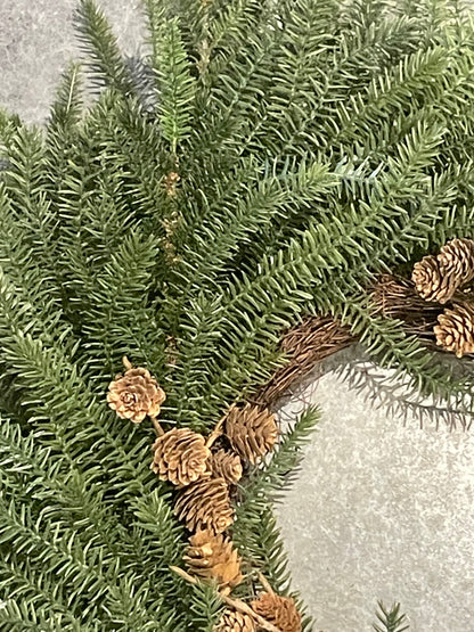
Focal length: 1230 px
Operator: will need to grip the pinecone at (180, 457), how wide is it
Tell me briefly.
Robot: Around 2.7 cm, I'd say.
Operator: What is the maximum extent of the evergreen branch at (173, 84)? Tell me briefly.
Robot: Roughly 6.4 cm at its longest.
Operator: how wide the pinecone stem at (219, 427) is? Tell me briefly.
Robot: That'd be about 0.3 cm.
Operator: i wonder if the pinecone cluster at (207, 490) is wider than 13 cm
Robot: no
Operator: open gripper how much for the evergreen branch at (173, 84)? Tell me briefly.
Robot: 1.7 cm wide.
